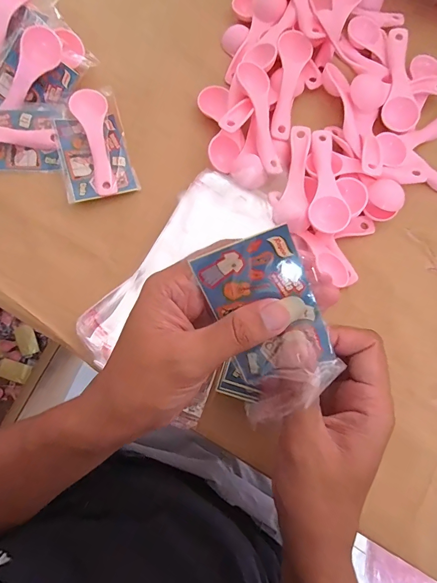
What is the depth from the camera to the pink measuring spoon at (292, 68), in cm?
34.7
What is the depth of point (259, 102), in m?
0.324
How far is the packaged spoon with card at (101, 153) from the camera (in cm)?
34.4
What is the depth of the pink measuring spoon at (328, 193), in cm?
32.3
